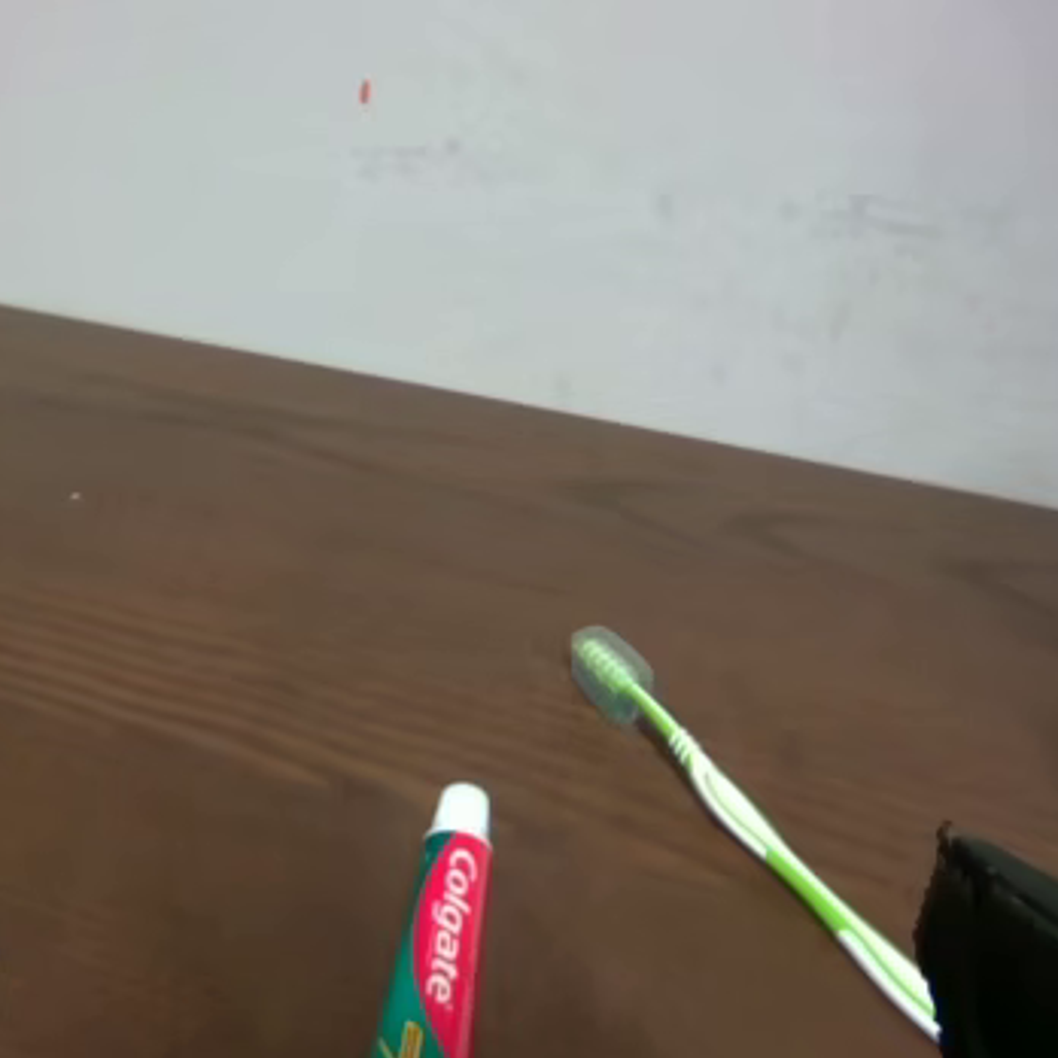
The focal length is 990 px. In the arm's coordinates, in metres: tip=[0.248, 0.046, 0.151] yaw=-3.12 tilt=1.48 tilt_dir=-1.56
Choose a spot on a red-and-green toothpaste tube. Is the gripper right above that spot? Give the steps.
Red-and-green toothpaste tube: at (421, 1050)
Spot straight below the gripper: below the picture
Gap right in the picture ≈ 0.019 m
Gap up in the picture ≈ 0.075 m
Picture right, in the arm's axes = (cos(yaw), sin(yaw)) = (cos(-3.12), sin(-3.12)) = (-1.000, -0.022)
Picture up, in the arm's axes = (-sin(yaw), cos(yaw)) = (0.022, -1.000)
Move = gap right · picture right + gap up · picture up = 0.019 · (-1.000, -0.022) + 0.075 · (0.022, -1.000) = (-0.017, -0.075) m
Goal = tip + move = (0.248, 0.046) + (-0.017, -0.075) = (0.231, -0.029) m
Distance to move = √((-0.017)² + (-0.075)²) = 0.077 m
Lined up (within 0.02 m)? 0.077 ≥ 0.02, so no
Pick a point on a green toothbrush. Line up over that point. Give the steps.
Green toothbrush: at (612, 670)
Spot straight below the gripper: below the picture
Gap right in the picture ≈ 0.087 m
Gap up in the picture ≈ 0.226 m
Picture right, in the arm's axes = (cos(yaw), sin(yaw)) = (cos(-3.12), sin(-3.12)) = (-1.000, -0.022)
Picture up, in the arm's axes = (-sin(yaw), cos(yaw)) = (0.022, -1.000)
Move = gap right · picture right + gap up · picture up = 0.087 · (-1.000, -0.022) + 0.226 · (0.022, -1.000) = (-0.082, -0.228) m
Goal = tip + move = (0.248, 0.046) + (-0.082, -0.228) = (0.166, -0.182) m
Distance to move = √((-0.082)² + (-0.228)²) = 0.242 m
Lined up before the move (within 0.02 m)? 0.242 ≥ 0.02, so no
